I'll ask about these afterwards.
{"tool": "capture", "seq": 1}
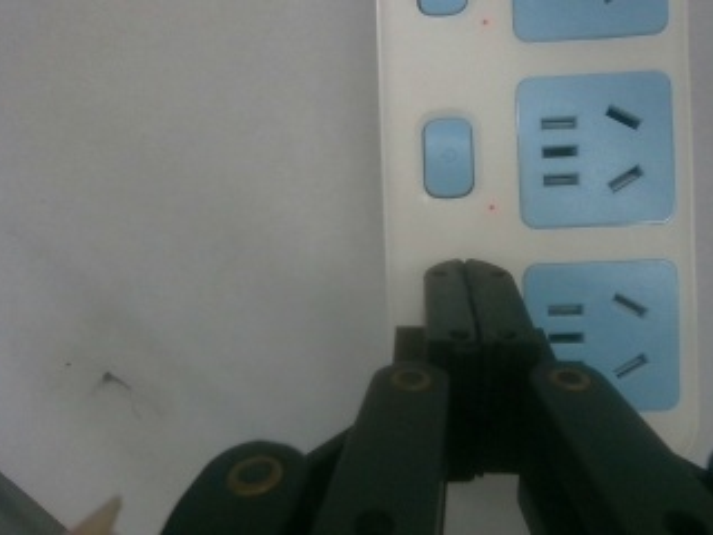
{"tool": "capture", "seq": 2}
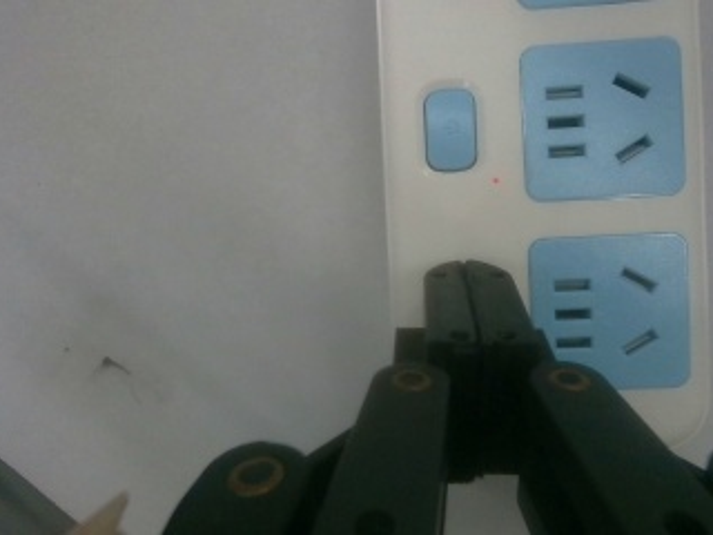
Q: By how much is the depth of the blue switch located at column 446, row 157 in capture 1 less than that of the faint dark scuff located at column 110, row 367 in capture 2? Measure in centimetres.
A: 3.4
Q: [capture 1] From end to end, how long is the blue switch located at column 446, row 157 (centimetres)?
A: 1.8
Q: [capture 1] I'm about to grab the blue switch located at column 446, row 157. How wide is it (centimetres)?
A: 1.1
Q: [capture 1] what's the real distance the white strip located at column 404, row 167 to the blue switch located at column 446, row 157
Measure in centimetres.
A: 1.0
